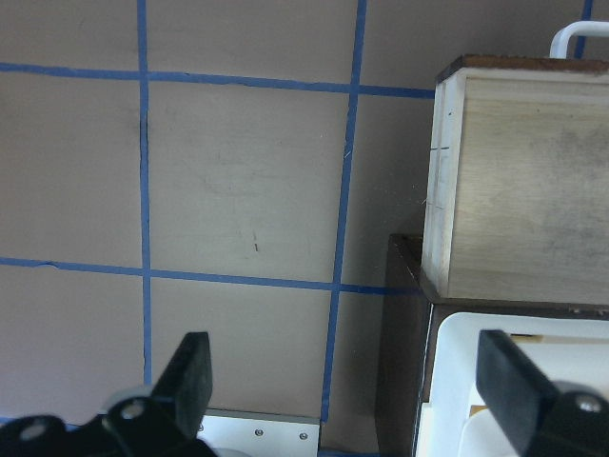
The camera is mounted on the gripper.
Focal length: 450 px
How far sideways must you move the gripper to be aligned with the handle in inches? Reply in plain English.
Looks like 7.6 inches to the right.
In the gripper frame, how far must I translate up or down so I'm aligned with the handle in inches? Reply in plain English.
5.9 inches up in the wrist view.
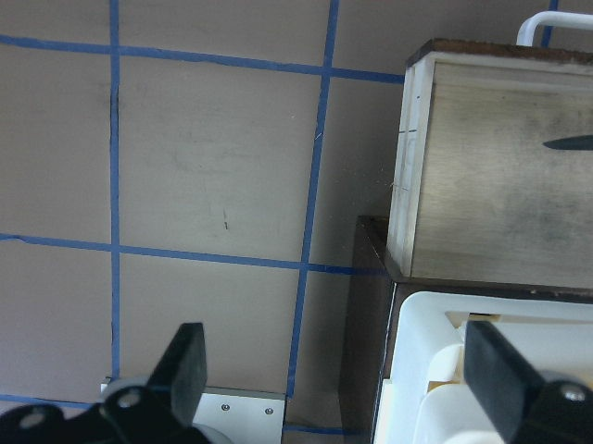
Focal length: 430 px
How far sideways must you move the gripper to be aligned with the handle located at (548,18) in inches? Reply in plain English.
Looks like 6.9 inches to the right.
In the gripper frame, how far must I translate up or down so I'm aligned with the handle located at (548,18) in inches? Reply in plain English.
6.2 inches up in the wrist view.
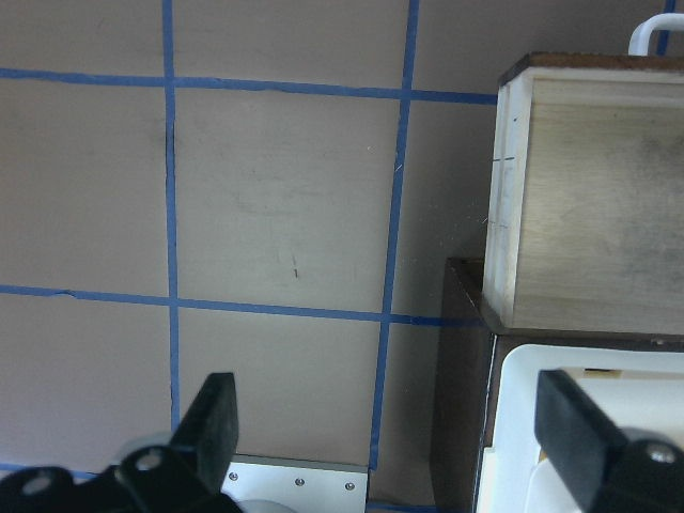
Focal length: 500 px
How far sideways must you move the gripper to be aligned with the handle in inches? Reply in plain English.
Looks like 7.7 inches to the right.
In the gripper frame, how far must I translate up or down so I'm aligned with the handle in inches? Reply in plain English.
6.1 inches up in the wrist view.
